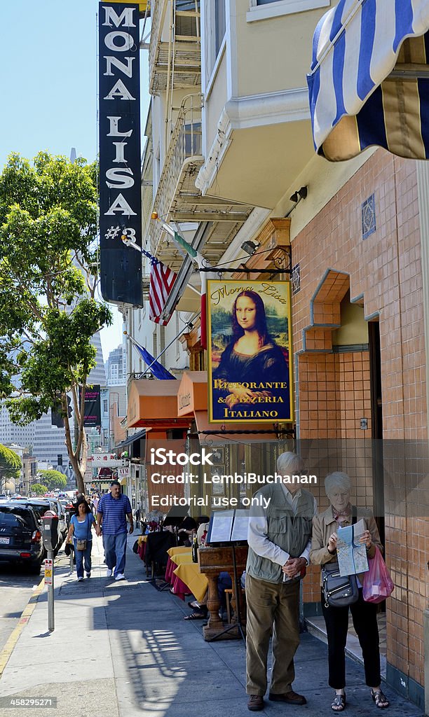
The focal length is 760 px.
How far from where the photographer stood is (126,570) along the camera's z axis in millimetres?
16000

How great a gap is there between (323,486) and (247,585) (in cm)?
204

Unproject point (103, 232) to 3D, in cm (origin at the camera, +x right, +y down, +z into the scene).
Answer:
(-225, -257, 1534)

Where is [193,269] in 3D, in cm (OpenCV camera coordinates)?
(-38, -160, 1357)

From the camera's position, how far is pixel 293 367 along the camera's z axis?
920 centimetres

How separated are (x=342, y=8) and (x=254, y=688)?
195 inches

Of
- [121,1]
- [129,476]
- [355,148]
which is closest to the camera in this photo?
[355,148]

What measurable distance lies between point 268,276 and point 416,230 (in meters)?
4.44

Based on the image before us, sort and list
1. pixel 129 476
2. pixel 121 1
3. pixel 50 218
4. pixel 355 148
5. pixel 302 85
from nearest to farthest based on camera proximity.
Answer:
pixel 355 148
pixel 302 85
pixel 121 1
pixel 50 218
pixel 129 476

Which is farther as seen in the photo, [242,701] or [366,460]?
[366,460]

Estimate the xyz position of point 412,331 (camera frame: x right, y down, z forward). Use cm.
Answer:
(153, -21, 584)

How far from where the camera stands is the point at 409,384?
5.90m

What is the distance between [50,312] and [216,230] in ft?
37.4

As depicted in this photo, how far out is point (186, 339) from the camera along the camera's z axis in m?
18.5

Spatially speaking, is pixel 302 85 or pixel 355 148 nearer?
pixel 355 148

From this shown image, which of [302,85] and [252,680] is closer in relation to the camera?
[252,680]

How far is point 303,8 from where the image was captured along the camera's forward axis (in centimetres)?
759

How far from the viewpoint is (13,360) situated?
79.6ft

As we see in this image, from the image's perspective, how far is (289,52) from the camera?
7656 millimetres

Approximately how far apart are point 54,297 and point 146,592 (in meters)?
13.2

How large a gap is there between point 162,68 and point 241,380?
760 cm

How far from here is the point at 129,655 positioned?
8.05m

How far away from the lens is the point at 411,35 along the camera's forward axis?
2.97m
